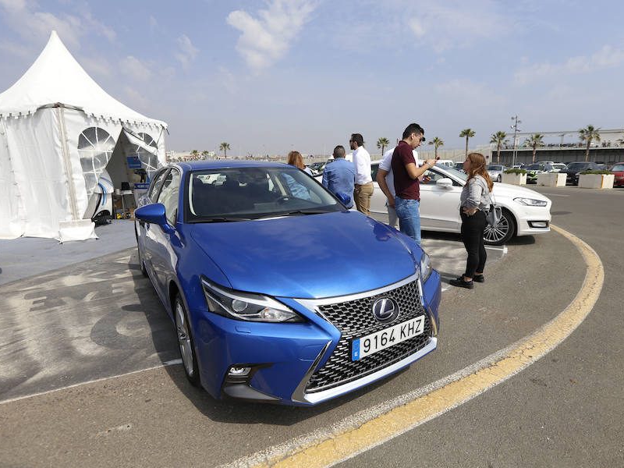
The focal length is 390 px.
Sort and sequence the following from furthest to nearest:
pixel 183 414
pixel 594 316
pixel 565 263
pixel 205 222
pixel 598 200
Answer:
pixel 598 200 → pixel 565 263 → pixel 594 316 → pixel 205 222 → pixel 183 414

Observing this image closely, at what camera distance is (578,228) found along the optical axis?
323 inches

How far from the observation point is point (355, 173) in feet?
21.1

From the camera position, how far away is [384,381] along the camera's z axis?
2590mm

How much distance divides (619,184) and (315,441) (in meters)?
24.5

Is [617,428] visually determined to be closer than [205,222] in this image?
Yes

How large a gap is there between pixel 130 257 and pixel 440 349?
522 centimetres

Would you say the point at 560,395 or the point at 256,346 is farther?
the point at 560,395

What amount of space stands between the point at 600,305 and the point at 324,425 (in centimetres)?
328

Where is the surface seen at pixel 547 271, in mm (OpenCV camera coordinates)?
(3109, 498, 5024)

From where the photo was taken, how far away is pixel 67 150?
819 centimetres

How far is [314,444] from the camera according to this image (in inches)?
81.2

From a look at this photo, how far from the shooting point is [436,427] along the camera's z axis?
2160mm

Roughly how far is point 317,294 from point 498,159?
8045 centimetres

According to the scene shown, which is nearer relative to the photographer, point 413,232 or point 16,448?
point 16,448

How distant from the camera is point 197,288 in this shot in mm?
2247

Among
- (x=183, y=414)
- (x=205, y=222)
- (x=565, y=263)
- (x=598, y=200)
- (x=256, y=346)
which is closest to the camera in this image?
(x=256, y=346)

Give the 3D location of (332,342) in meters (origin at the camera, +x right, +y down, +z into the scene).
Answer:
(0.11, 0.55, 1.98)

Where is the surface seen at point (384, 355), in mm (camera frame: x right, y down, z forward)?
(419, 695, 2210)

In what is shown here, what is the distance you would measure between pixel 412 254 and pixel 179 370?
1858mm

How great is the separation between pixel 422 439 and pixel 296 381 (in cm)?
76

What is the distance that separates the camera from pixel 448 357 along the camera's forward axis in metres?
2.89

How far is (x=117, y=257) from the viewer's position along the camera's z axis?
6490 mm
